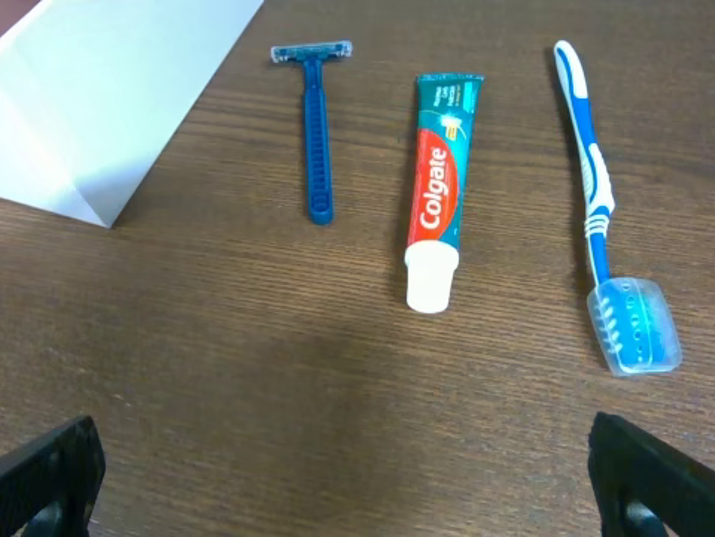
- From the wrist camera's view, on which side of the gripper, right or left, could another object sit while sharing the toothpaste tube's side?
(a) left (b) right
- (b) right
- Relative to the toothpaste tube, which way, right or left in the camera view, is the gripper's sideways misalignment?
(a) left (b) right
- (a) left
